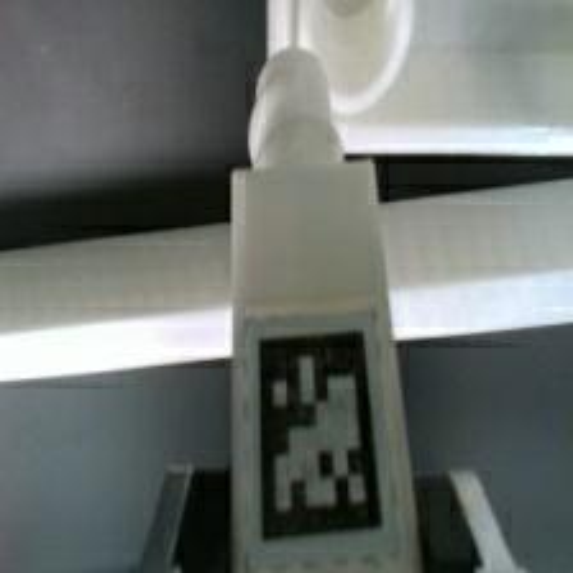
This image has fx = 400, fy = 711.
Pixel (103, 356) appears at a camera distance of 18.1 centimeters.
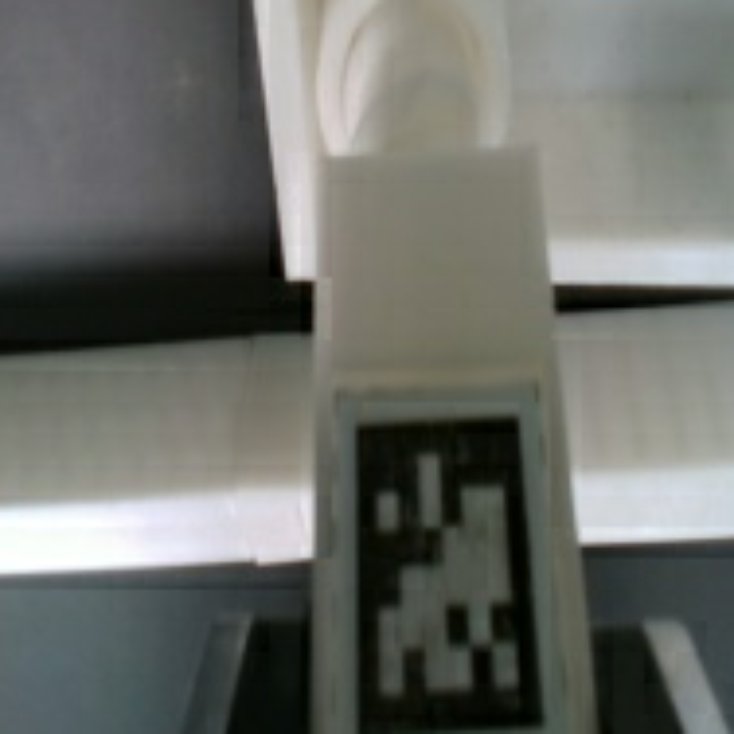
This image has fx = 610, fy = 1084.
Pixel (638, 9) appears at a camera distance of 12.4 centimeters.
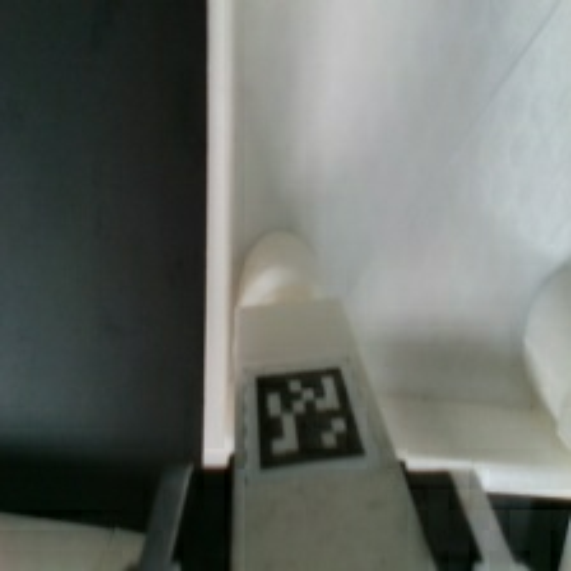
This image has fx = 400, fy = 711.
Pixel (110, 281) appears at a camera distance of 14.9 centimeters.
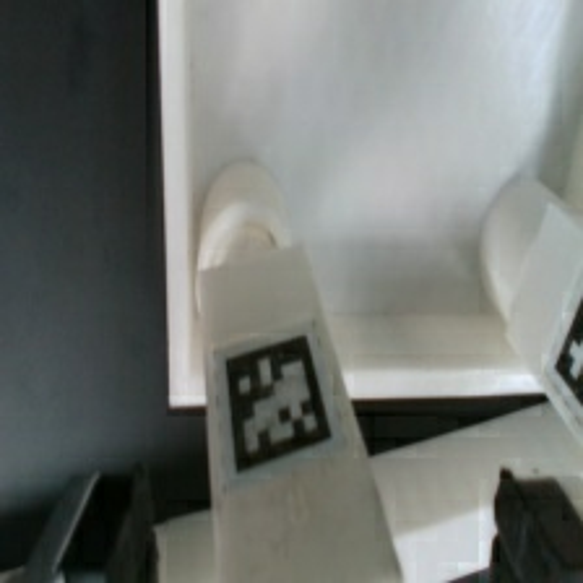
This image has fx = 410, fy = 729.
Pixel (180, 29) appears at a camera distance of 11.6 centimeters.
